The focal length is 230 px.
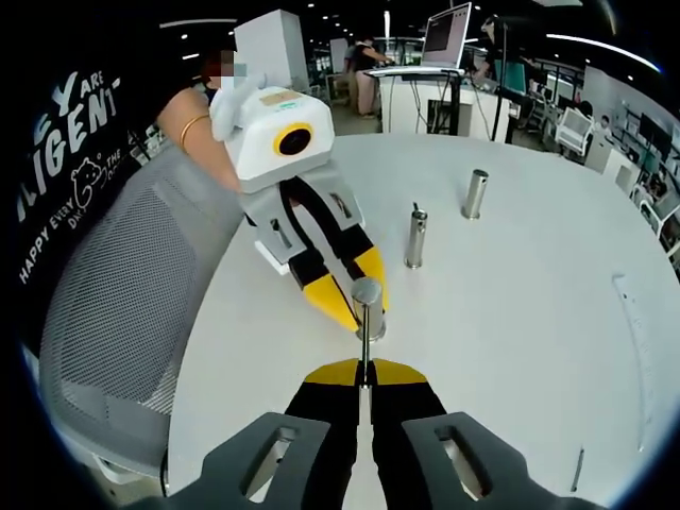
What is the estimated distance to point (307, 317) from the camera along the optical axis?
198 millimetres

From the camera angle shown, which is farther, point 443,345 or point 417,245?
point 417,245

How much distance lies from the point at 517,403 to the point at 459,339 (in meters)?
0.084

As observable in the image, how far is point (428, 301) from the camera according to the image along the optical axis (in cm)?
19.6

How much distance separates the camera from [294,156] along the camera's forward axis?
0.138 meters

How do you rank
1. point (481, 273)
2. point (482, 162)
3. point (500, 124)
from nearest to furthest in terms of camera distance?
point (481, 273)
point (482, 162)
point (500, 124)

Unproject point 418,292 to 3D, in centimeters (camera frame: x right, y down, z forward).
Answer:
(5.9, 3.1, 20.3)

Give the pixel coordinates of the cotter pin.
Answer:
(364,357)

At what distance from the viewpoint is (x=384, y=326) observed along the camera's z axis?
0.591 feet

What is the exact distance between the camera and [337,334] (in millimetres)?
185

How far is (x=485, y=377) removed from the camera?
0.142m

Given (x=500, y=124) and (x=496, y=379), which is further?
(x=500, y=124)

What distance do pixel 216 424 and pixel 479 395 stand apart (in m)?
0.224

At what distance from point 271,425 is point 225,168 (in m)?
0.193

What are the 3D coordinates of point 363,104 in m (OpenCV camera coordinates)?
(0.143, -2.450, 2.951)

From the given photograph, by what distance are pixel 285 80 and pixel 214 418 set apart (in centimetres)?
416.3

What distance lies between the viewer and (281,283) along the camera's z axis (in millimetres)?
226

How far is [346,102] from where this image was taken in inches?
153.79
